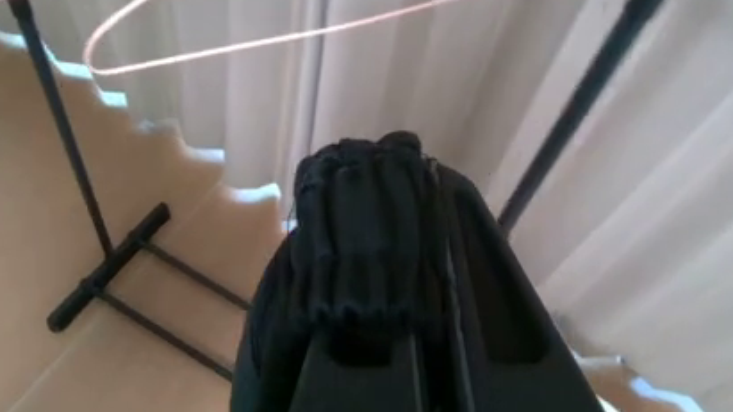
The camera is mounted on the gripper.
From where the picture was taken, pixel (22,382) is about 50.3 inches away.
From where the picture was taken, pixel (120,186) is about 62.9 inches away.
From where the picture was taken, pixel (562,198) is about 46.4 inches away.
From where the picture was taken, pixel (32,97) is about 67.9 inches away.
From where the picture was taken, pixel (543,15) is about 35.3 inches away.
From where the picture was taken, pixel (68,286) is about 55.7 inches away.
